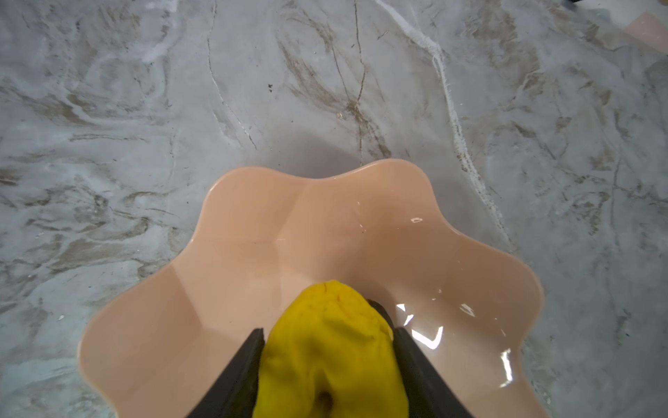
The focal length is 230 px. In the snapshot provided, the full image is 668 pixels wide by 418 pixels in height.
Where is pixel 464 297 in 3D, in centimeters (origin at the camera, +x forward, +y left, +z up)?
(15.8, -9.2, -5.8)

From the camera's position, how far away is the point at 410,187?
13.8 cm

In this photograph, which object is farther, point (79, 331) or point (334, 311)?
point (79, 331)

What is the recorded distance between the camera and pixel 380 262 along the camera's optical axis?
176 millimetres

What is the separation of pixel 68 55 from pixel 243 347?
0.867ft

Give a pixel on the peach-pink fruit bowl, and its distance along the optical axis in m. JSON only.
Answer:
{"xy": [289, 224], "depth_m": 0.156}

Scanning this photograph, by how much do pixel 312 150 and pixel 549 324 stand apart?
248 millimetres

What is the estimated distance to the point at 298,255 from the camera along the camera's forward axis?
0.169 m

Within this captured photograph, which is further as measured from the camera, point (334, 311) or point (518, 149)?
point (518, 149)

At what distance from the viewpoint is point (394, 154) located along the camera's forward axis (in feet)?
0.678

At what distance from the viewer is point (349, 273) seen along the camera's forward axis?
178mm

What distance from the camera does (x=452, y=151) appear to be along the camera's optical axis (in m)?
0.212

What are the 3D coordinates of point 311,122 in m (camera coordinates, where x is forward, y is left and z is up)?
(0.203, 0.015, 0.067)

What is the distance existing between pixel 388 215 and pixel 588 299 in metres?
0.212

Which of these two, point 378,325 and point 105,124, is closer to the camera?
point 378,325

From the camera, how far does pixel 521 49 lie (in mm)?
232

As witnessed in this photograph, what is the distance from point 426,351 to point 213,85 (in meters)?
0.261

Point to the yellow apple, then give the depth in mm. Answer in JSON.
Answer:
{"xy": [329, 347], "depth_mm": 76}

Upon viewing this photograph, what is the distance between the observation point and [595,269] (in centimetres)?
21.2
